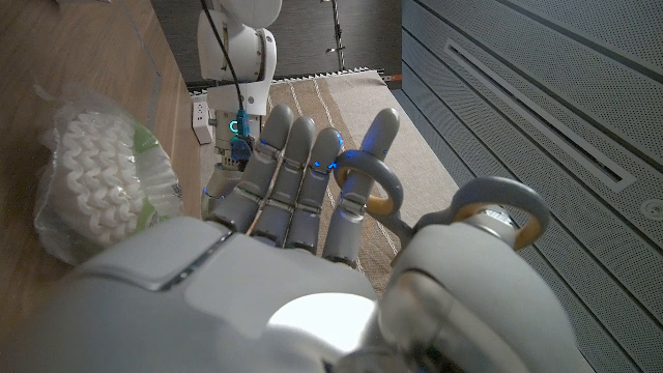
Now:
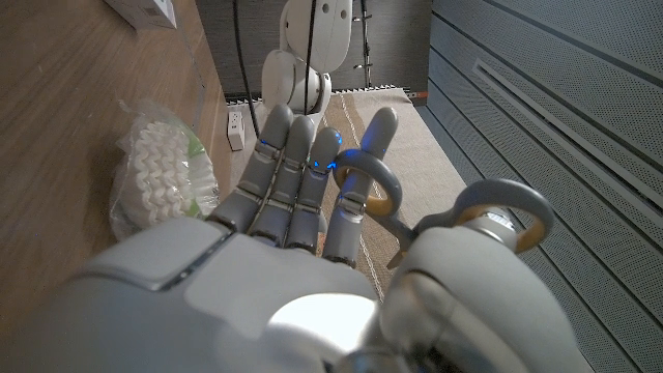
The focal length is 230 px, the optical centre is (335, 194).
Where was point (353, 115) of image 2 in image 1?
[328, 100]
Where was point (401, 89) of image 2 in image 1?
[375, 71]
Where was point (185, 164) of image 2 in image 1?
[131, 159]
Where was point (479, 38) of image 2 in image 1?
[449, 17]
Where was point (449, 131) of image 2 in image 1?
[424, 113]
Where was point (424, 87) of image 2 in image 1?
[398, 69]
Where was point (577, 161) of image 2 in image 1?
[543, 135]
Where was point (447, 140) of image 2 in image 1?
[422, 122]
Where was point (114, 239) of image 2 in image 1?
[46, 252]
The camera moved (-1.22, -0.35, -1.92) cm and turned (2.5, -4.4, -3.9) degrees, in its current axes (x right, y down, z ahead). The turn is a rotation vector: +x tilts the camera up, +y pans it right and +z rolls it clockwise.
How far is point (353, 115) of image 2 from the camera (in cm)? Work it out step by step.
Same point in image 1: (328, 100)
Lens distortion: small, but non-square pixels can throw off triangulation
Depth by eye ~ 103.5 cm
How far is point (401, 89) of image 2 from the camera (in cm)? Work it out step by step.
Same point in image 1: (375, 71)
Lens distortion: small, but non-square pixels can throw off triangulation
Depth by eye ~ 117.0 cm
